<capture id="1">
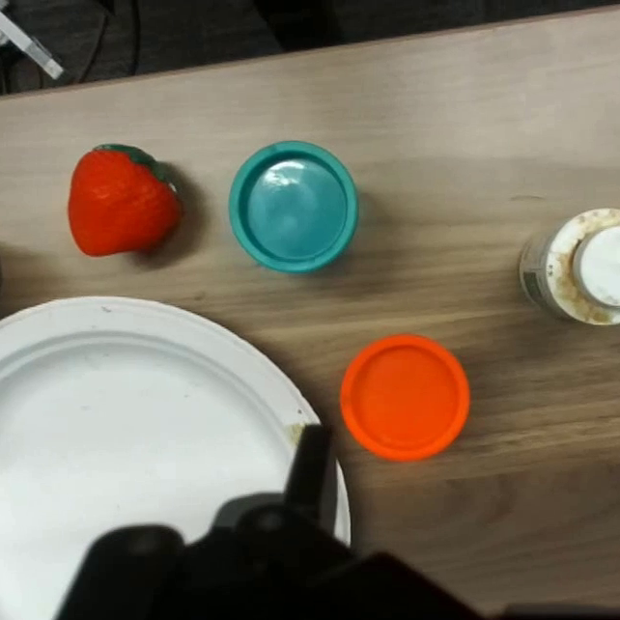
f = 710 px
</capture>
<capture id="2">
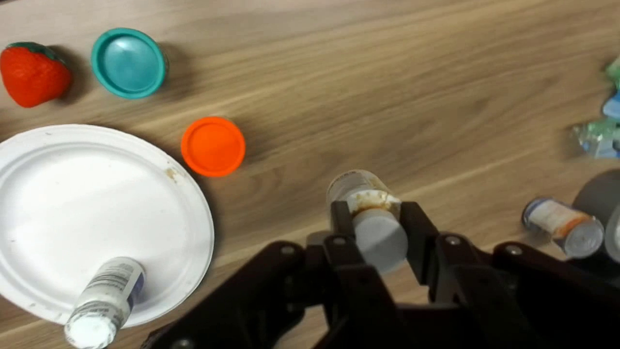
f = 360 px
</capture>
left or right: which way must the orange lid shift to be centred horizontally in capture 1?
left
